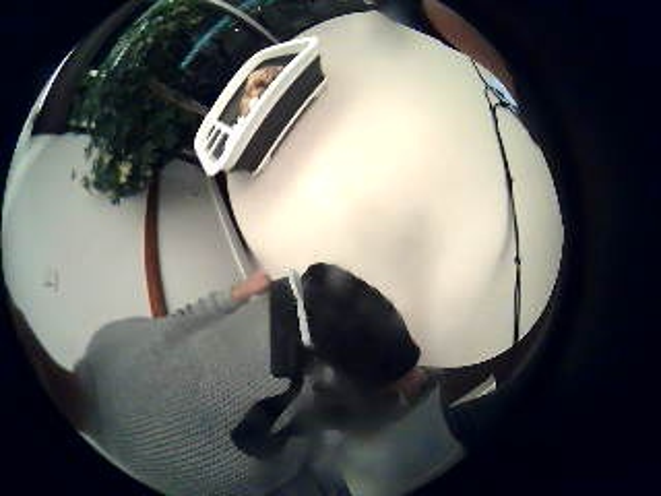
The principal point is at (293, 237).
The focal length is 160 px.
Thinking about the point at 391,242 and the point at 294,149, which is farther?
the point at 294,149

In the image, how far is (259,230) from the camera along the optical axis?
343mm

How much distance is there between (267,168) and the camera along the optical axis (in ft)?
1.117

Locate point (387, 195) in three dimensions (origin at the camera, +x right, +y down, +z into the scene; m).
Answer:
(0.131, -0.059, 0.200)

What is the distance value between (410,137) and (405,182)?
0.242ft

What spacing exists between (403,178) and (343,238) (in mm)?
124

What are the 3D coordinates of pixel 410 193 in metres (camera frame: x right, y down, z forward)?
(0.156, -0.059, 0.180)

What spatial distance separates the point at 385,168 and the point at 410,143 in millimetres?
55

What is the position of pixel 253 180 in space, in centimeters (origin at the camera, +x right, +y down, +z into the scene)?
(-9.7, -13.6, 36.6)

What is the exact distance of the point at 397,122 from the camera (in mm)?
183

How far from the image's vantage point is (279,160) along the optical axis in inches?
12.62

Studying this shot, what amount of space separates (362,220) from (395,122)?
16.7 centimetres

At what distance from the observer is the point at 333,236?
24.8 cm

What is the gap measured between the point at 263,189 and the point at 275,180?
0.123 ft

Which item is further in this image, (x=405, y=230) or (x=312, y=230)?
(x=312, y=230)

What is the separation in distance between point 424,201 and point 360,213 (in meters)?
0.092

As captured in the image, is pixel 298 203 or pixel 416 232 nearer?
pixel 416 232

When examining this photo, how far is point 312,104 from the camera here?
27.5cm

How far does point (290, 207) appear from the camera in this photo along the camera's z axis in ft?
0.979

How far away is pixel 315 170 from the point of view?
27.1 cm

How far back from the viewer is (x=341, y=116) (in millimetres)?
239
